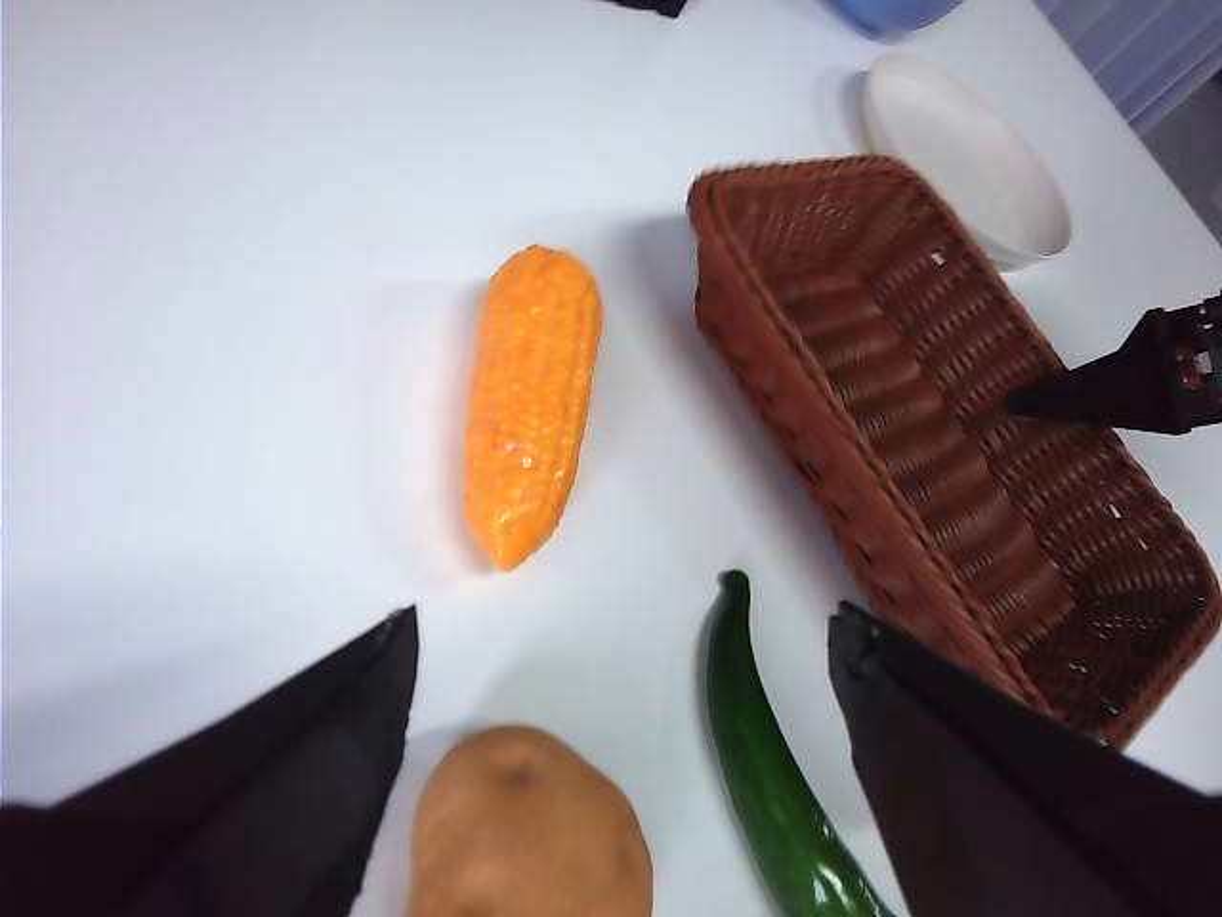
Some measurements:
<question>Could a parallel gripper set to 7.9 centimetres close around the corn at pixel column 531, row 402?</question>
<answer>Yes</answer>
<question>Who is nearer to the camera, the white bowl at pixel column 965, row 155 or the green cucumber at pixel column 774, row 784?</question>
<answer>It looks like the green cucumber is nearer.</answer>
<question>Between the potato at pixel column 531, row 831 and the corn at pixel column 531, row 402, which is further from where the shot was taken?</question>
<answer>Probably the corn.</answer>
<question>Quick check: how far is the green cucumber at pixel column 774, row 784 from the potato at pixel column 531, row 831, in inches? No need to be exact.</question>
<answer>About 5 inches, straight-line.</answer>
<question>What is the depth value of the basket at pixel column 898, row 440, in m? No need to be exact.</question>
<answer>0.44 metres.</answer>
